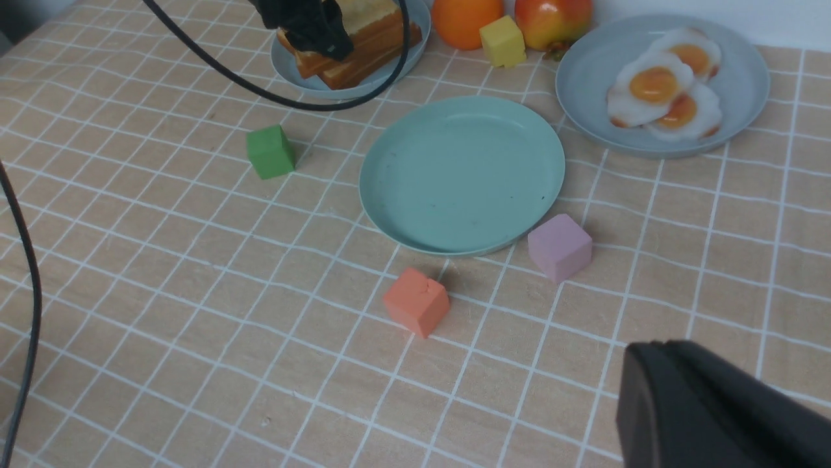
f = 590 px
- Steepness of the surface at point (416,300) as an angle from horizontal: 5°
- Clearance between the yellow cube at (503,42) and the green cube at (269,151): 0.220 m
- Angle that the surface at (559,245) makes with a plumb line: 88°
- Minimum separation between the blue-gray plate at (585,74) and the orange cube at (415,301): 0.198 m
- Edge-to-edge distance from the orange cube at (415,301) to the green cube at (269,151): 0.200 m
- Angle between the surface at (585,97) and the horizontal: 7°
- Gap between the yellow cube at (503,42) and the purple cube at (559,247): 0.222 m
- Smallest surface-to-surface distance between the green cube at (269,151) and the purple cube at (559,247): 0.259 m
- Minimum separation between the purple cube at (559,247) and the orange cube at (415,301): 0.073 m
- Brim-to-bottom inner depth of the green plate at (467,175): 0.014 m
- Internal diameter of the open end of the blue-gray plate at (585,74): 0.175 m
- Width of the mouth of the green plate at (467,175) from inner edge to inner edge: 0.168 m
